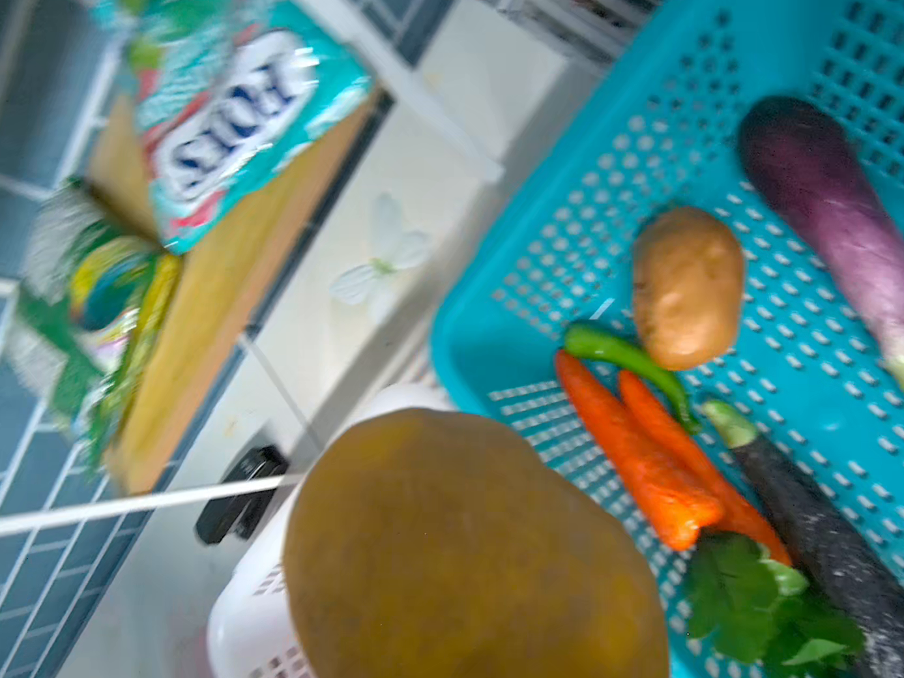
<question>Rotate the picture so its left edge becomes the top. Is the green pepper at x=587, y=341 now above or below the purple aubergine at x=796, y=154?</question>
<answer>Above.</answer>
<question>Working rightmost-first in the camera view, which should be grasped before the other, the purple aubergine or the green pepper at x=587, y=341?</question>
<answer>The purple aubergine.</answer>
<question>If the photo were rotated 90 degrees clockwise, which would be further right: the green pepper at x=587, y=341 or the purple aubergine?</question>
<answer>The purple aubergine.</answer>
